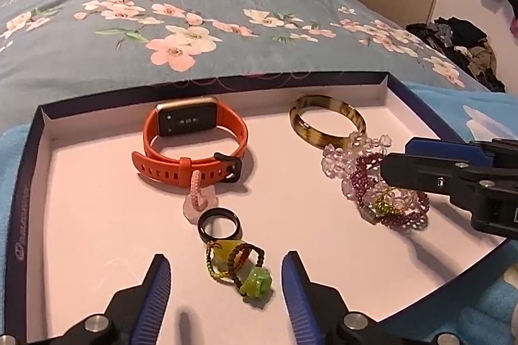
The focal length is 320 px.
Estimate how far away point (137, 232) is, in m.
0.163
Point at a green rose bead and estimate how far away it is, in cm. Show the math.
Pixel: (254, 287)
Edge pixels: (248, 297), (266, 269)
Size in the image = sqrt((266 - 248)^2 + (297 - 269)^2) = 33 px
True size ≈ 1.5 cm
Depth = focal length * true size / size in the image = 320 * 1.5 / 33 = 14.5 cm
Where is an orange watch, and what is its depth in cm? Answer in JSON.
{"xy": [196, 114], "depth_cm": 21.0}
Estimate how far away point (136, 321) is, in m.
0.079
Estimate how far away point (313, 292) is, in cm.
9.0
